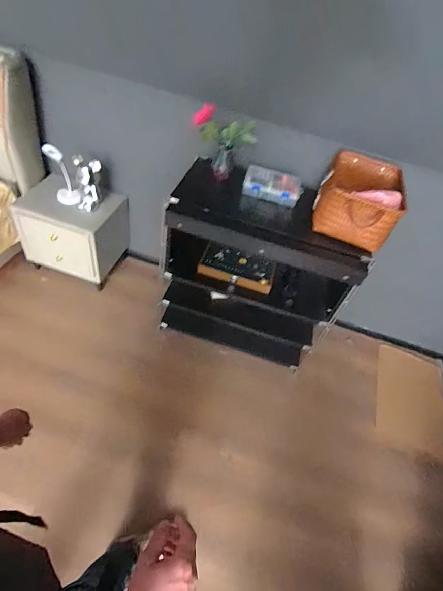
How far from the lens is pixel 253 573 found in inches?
50.57

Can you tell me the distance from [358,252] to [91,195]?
1.360m

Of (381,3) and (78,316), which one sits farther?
(78,316)

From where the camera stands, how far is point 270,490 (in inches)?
56.48

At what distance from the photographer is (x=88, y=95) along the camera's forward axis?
147.4 centimetres

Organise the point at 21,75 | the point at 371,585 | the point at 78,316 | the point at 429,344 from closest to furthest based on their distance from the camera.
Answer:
the point at 371,585, the point at 21,75, the point at 78,316, the point at 429,344

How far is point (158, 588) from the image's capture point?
1.331 feet

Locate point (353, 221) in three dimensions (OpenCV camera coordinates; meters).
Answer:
(0.477, -0.266, 1.200)

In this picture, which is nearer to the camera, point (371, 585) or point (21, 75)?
point (371, 585)

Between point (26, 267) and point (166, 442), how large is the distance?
4.337 feet

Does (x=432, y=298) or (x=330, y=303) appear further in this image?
(x=432, y=298)

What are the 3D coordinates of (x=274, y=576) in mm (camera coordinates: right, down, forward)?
(205, 1086, 1288)

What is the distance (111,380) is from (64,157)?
45.15 inches

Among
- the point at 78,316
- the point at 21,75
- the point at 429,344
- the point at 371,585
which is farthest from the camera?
the point at 429,344

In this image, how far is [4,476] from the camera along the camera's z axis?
1286 mm

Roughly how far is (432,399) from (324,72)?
170.9cm

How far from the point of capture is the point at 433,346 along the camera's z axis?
85.58 inches

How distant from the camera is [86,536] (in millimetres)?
1298

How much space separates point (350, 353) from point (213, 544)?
4.302ft

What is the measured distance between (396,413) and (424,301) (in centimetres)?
73.1

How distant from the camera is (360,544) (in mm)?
1324

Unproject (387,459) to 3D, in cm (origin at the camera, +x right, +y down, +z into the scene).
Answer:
(82.7, 81.5, 165.5)

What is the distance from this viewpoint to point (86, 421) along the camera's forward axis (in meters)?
1.534
